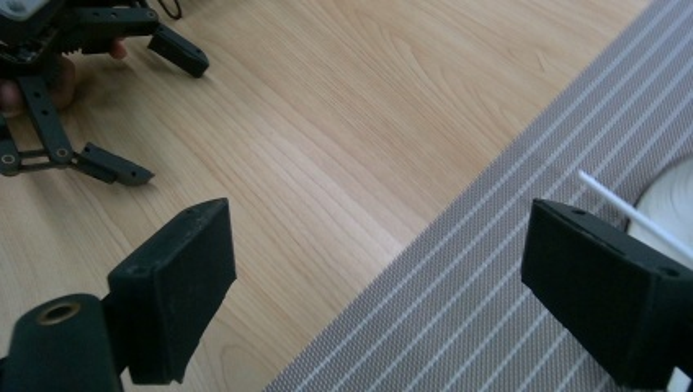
In camera coordinates, the white stick seen at (625, 209) has a depth of 7.1 inches.
In camera coordinates, the surface at (113, 129) has a depth of 10.2 inches.
In camera coordinates, the surface at (592, 113) has a depth of 9.5 inches.
